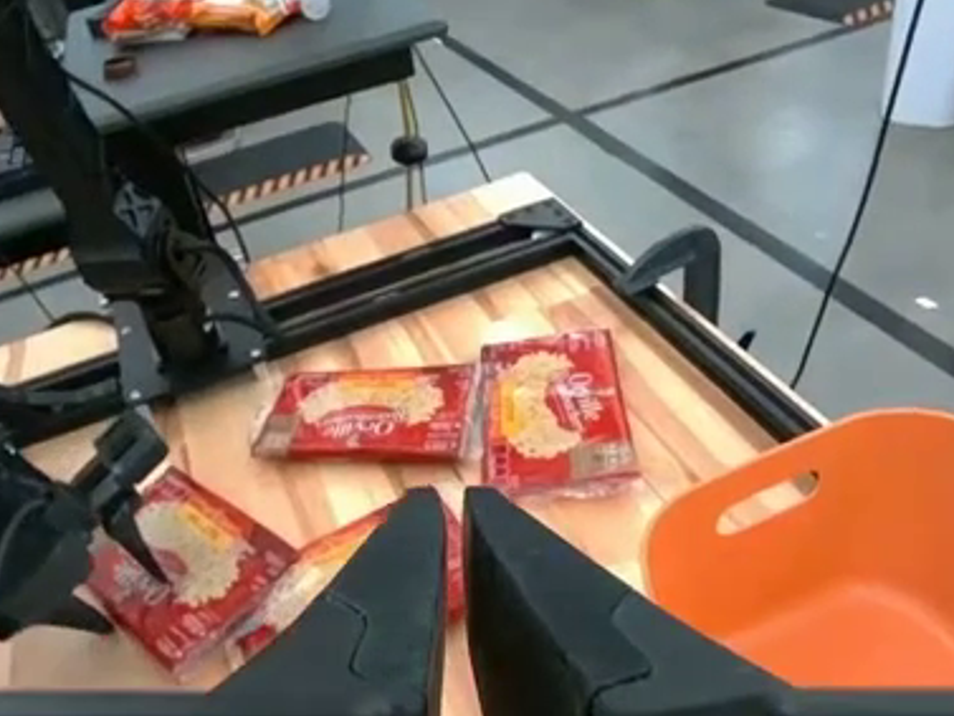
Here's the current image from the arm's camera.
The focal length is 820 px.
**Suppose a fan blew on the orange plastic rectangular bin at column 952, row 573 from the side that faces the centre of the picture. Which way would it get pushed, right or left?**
right

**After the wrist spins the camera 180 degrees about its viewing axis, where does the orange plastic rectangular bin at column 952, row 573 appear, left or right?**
left

